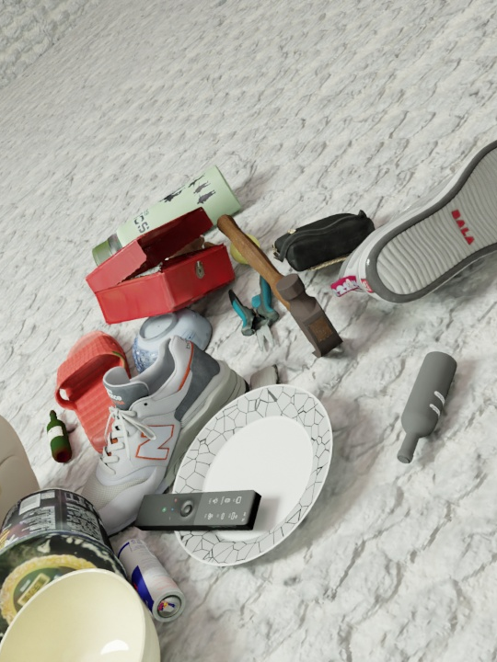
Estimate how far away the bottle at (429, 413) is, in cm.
74.6
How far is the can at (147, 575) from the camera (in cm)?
78.5
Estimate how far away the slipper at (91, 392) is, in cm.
107.9
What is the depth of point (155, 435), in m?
0.85
